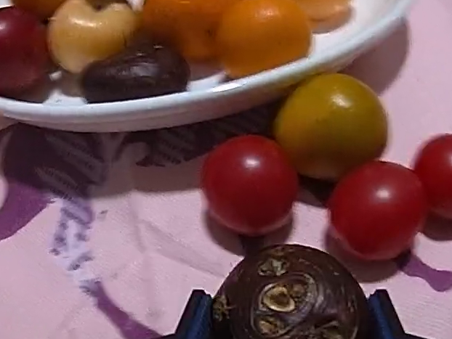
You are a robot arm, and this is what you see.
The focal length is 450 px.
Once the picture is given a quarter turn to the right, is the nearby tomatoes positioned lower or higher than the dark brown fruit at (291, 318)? lower
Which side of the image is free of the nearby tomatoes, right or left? left
